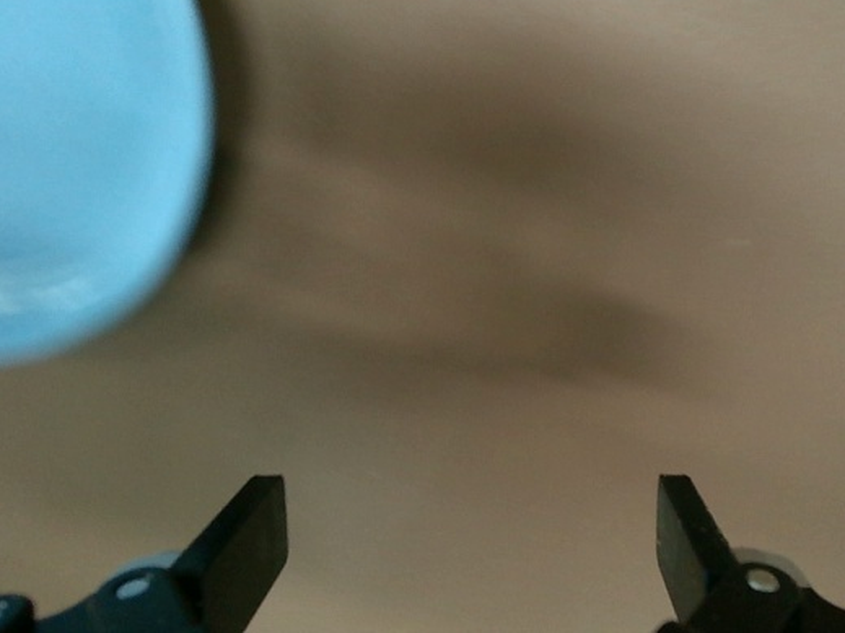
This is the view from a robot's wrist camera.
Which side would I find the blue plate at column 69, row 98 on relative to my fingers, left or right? Left
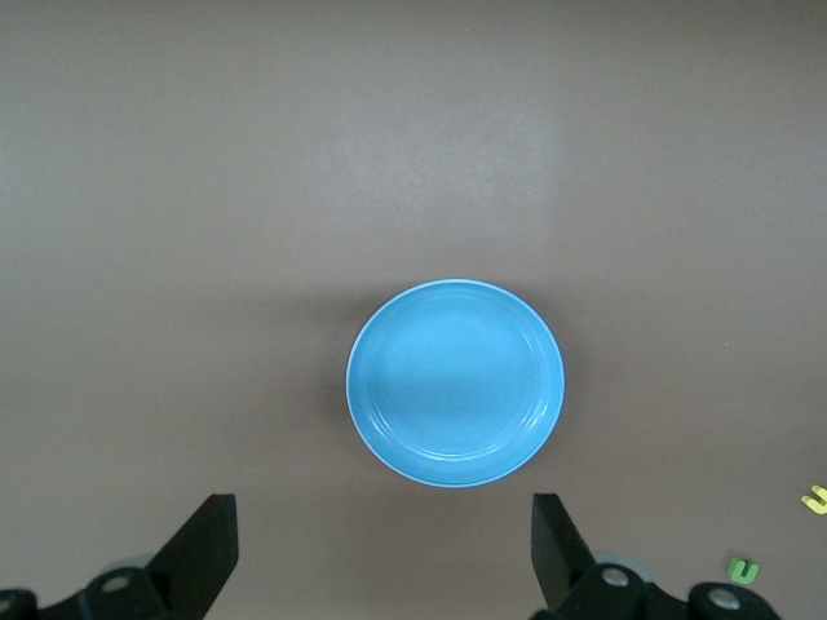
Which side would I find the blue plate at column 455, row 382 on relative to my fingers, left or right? Right
